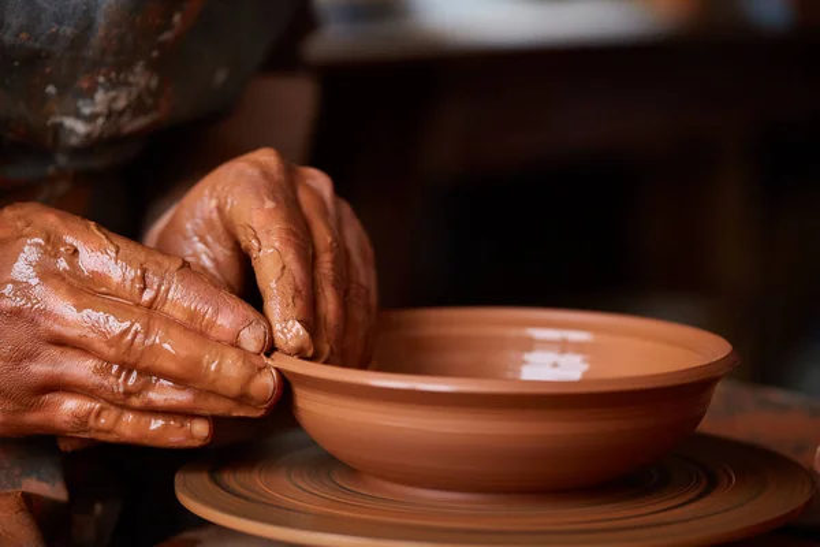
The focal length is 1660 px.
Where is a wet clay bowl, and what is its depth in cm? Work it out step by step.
Position in the image: (509, 398)
Edge pixels: (295, 410), (734, 365)
Span in the image = √((734 - 295)² + (410 - 365)²) = 441 px
True span ≈ 22.3 cm
Distance from the camera = focal length × true span / span in the image = 1660 × 22.3 / 441 = 83.9 cm
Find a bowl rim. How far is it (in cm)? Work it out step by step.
Position in the image: (521, 384)
Edge pixels: (279, 368), (738, 356)
Span in the image = √((738 - 279)² + (368 - 356)²) = 459 px
True span ≈ 22.6 cm
Distance from the camera = focal length × true span / span in the image = 1660 × 22.6 / 459 = 81.7 cm
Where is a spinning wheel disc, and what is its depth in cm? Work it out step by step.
Position in the image: (461, 520)
Edge pixels: (176, 492), (805, 503)
Span in the image = √((805 - 176)² + (503 - 492)²) = 629 px
True span ≈ 32.0 cm
Distance from the camera = focal length × true span / span in the image = 1660 × 32.0 / 629 = 84.5 cm
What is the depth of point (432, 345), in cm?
104.0
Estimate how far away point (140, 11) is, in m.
0.978
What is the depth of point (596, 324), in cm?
101.2
